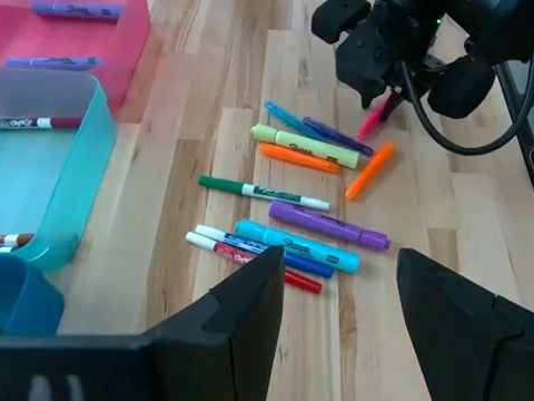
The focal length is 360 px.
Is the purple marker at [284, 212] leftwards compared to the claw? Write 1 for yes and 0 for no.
1

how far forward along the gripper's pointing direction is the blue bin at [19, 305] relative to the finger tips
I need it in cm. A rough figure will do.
~11 cm

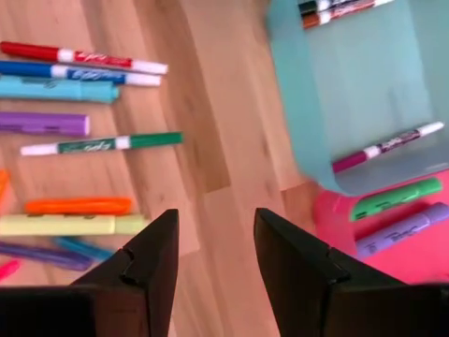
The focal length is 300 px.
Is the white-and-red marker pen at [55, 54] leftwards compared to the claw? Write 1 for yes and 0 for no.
1

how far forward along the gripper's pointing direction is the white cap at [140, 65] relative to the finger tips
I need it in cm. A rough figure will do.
~18 cm

